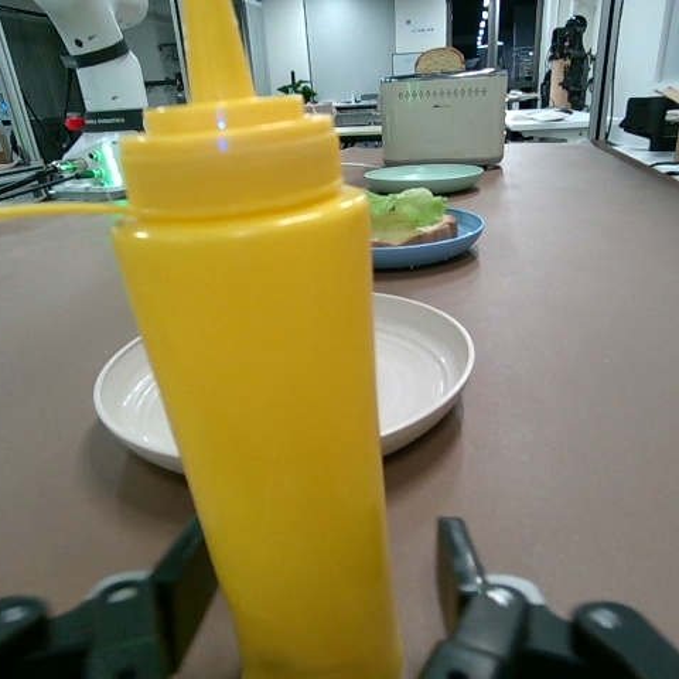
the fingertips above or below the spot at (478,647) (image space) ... Above.
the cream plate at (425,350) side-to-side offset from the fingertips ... 4.6 cm right.
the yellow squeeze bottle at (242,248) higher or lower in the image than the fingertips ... Higher.
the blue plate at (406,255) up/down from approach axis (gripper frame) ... 9.9 cm up.
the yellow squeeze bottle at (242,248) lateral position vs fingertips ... 0.7 cm left.
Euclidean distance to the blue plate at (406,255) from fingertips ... 36.3 cm.
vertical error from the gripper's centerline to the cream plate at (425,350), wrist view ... 3.6 cm up.
